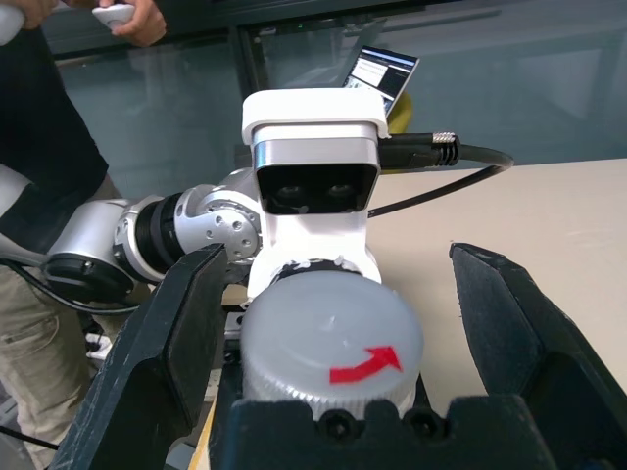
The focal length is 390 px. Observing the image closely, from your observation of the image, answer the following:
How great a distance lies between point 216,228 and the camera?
25.3 centimetres

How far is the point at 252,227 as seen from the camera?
9.86 inches

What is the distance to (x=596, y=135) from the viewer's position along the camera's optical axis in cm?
119.4

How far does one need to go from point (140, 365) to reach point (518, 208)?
577 millimetres

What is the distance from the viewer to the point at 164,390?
0.082m

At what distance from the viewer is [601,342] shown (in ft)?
1.080

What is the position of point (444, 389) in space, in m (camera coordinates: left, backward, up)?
(-0.113, -0.312, -0.127)

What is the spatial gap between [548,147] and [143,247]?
4.321ft

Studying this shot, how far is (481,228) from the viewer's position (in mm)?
509

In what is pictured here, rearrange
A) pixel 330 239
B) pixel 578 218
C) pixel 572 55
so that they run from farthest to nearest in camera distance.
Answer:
pixel 572 55
pixel 578 218
pixel 330 239

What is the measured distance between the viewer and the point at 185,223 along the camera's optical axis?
10.17 inches

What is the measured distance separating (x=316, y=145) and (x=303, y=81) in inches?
41.13

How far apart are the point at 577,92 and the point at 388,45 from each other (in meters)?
0.582

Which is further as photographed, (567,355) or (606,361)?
(606,361)

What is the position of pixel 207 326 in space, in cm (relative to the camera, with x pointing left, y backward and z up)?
(2.7, -10.5, -2.5)

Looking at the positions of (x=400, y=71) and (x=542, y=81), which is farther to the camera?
(x=542, y=81)

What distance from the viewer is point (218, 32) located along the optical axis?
1019 mm

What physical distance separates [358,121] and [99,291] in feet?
0.814

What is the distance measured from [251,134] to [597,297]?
1.289ft

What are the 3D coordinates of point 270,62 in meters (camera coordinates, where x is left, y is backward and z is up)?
(0.098, -1.083, 0.481)

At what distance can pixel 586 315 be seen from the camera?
35.7cm

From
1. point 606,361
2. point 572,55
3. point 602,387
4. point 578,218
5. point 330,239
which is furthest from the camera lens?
point 572,55
